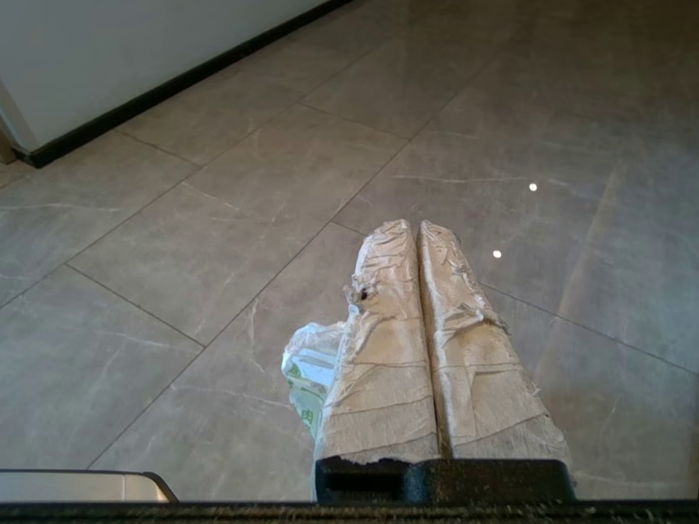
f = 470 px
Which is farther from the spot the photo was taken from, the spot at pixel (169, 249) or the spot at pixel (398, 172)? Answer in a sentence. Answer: Between the spot at pixel (169, 249) and the spot at pixel (398, 172), the object deeper in the scene is the spot at pixel (398, 172).
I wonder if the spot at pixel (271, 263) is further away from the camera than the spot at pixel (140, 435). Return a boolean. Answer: True
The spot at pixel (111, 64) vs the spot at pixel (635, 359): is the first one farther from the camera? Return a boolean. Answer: True
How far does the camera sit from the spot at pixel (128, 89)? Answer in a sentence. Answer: Measured from the camera, the spot at pixel (128, 89) is 1.426 meters away.
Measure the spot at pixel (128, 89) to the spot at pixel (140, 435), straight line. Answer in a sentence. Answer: The real-world distance between the spot at pixel (128, 89) and the spot at pixel (140, 435) is approximately 1.079 meters.
